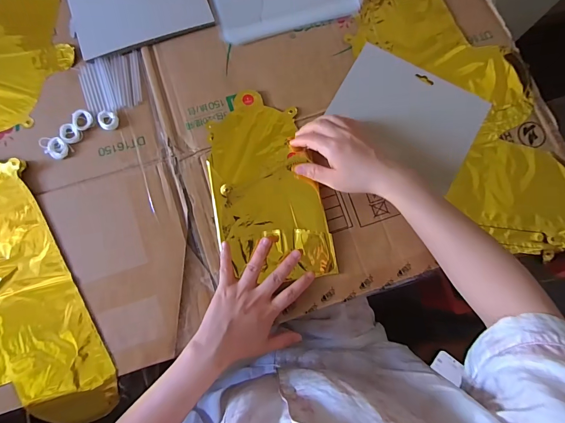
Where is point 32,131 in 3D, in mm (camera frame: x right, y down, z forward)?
(-345, -110, 444)

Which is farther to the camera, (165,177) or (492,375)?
(165,177)

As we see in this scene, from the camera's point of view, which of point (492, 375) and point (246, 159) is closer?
point (492, 375)

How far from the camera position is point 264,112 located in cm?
45.4

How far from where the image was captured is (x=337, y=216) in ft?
1.45

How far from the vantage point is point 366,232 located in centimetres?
44.2

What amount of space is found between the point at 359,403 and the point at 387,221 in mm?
221

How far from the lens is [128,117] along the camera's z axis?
1.486 feet

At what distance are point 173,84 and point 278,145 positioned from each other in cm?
17.6

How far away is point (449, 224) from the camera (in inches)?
14.48

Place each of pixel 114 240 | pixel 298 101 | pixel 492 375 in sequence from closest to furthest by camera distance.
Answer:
pixel 492 375 → pixel 114 240 → pixel 298 101

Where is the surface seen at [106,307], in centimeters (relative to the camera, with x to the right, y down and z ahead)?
(-22.3, 12.1, 41.1)

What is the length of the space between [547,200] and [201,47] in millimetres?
525

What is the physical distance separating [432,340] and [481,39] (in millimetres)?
707

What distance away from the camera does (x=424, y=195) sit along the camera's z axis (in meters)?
0.38

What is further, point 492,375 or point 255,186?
point 255,186

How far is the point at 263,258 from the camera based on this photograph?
1.356ft

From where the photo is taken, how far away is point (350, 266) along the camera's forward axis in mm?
437

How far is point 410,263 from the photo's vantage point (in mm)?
439

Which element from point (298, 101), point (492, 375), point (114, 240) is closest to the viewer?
point (492, 375)

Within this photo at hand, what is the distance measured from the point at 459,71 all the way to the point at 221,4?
1.183ft

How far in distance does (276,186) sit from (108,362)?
302 mm

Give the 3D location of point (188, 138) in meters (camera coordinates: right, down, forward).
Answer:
(-0.130, -0.101, 0.450)
